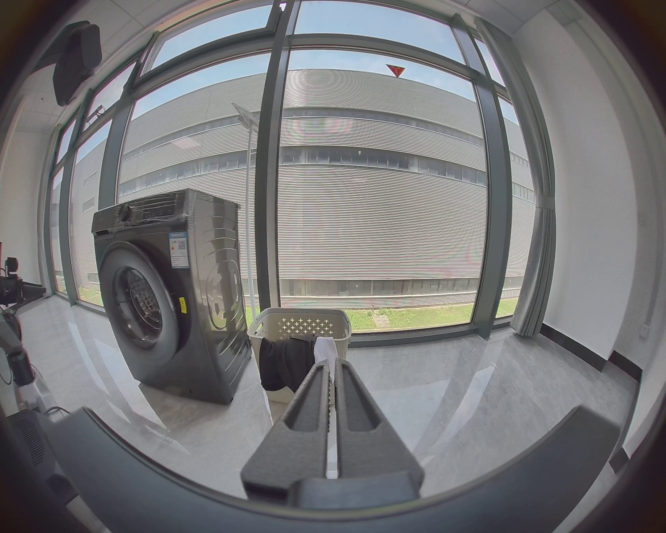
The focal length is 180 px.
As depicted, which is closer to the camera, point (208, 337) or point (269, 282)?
point (208, 337)

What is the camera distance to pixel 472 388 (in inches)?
25.32

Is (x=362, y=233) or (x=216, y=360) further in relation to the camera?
(x=362, y=233)

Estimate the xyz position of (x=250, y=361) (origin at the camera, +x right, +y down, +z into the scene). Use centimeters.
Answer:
(-45.7, 52.9, 88.7)

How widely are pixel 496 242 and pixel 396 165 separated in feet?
2.81

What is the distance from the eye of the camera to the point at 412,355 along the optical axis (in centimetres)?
96.8

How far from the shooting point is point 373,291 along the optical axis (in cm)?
107.2

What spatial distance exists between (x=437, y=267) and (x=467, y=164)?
0.74 m

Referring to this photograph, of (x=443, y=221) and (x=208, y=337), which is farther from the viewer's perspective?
(x=443, y=221)

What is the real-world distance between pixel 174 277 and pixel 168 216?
185 mm

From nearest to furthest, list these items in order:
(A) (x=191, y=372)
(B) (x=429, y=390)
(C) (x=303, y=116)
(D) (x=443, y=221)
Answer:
(A) (x=191, y=372)
(B) (x=429, y=390)
(C) (x=303, y=116)
(D) (x=443, y=221)

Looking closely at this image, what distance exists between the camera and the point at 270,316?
0.79 metres

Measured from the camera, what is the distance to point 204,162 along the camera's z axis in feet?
2.86

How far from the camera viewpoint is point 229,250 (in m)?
0.73

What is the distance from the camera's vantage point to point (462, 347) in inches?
38.45

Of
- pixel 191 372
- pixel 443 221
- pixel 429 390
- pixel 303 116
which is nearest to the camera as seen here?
pixel 191 372

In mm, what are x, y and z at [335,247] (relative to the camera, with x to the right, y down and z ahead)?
(20, -107, 1003)

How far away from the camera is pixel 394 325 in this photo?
1.12 metres

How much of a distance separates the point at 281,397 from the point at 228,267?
1.960 feet

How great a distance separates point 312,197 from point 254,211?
31.7cm

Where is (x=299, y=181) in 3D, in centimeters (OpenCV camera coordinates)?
(-17.7, -46.3, 92.4)

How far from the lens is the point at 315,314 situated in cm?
81.3

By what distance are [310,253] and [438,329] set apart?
3.392 ft
